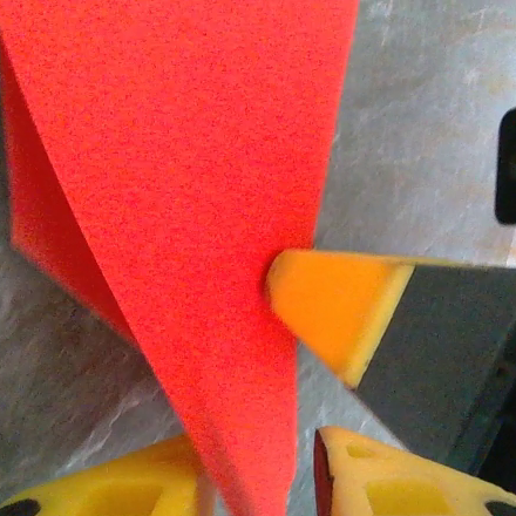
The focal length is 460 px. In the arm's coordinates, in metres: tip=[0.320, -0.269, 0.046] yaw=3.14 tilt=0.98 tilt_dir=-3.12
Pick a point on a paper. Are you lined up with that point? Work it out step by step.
Paper: at (187, 176)
Going straight down, the gripper lands at: (166, 401)
Gap right in the picture ≈ 0.014 m
Gap up in the picture ≈ 0.050 m
Picture right, in the arm's axes = (cos(yaw), sin(yaw)) = (cos(3.14), sin(3.14)) = (-1.000, 0.002)
Picture up, in the arm's axes = (-sin(yaw), cos(yaw)) = (-0.002, -1.000)
Move = gap right · picture right + gap up · picture up = 0.014 · (-1.000, 0.002) + 0.050 · (-0.002, -1.000) = (-0.014, -0.050) m
Goal = tip + move = (0.320, -0.269) + (-0.014, -0.050) = (0.306, -0.319) m
Distance to move = √((-0.014)² + (-0.050)²) = 0.052 m
Lined up (within 0.02 m)? 0.052 ≥ 0.02, so no
